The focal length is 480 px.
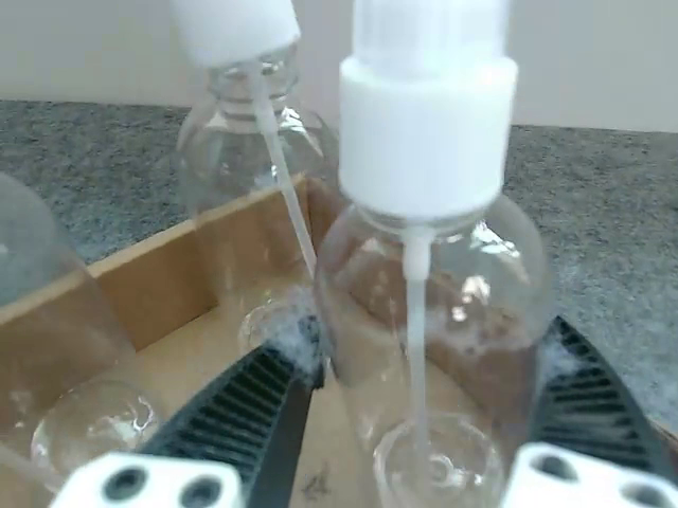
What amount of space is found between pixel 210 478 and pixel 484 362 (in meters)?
0.06

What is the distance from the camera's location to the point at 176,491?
7.0cm

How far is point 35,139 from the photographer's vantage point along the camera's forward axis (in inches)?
10.74

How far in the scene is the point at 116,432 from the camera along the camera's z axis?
5.81 inches

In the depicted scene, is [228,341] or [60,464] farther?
[228,341]

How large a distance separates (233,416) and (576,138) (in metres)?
0.24

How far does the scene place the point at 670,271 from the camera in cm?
19.4

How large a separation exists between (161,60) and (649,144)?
0.27m

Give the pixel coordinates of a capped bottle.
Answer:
[429, 287]

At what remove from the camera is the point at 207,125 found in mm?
102

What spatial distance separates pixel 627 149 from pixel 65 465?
28.4cm

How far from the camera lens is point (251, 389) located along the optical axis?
99 millimetres

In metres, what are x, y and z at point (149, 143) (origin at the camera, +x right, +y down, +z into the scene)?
(-0.105, -0.062, 0.266)

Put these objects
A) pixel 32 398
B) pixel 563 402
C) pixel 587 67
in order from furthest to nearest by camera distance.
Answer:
pixel 587 67, pixel 32 398, pixel 563 402

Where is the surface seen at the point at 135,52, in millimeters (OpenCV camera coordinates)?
(-116, -116, 274)

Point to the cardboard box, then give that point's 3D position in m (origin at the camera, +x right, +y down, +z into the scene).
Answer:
[160, 287], at (-0.060, 0.011, 0.160)

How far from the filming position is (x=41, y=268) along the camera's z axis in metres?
0.10

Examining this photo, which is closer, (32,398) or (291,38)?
(291,38)

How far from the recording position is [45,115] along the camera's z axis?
0.29 metres
